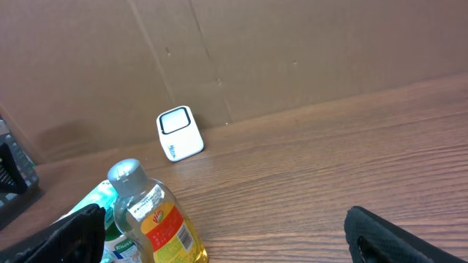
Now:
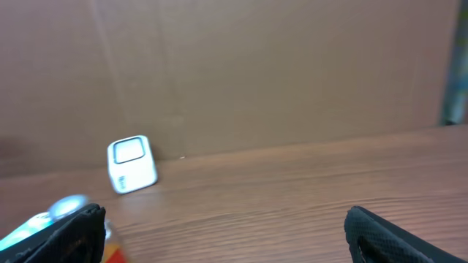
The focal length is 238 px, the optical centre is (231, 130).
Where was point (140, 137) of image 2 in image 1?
[184, 107]
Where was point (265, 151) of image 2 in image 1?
[312, 108]
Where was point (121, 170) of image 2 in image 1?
[170, 140]
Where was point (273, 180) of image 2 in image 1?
[323, 136]
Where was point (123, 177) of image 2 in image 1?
[173, 146]
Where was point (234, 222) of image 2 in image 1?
[285, 180]
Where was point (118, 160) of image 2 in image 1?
[165, 131]
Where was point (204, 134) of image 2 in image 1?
[245, 98]
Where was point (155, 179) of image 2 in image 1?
[203, 146]
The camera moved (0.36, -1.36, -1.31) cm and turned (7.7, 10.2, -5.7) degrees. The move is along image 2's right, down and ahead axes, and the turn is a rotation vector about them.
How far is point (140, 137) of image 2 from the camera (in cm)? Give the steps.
Same point in image 1: (184, 107)
Lens distortion: small
Without the rotation = (184, 107) rotated by (-7.7, -10.2, 5.7) degrees = (139, 132)
Parallax in y = 132 - 137 = -5 px, too small to triangulate
Depth: about 59.4 cm
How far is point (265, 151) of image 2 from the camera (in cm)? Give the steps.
Same point in image 1: (312, 108)
Lens distortion: small
Without the rotation = (312, 108) rotated by (-7.7, -10.2, 5.7) degrees = (267, 146)
Parallax in y = 146 - 151 = -5 px, too small to triangulate
Depth: about 62.0 cm
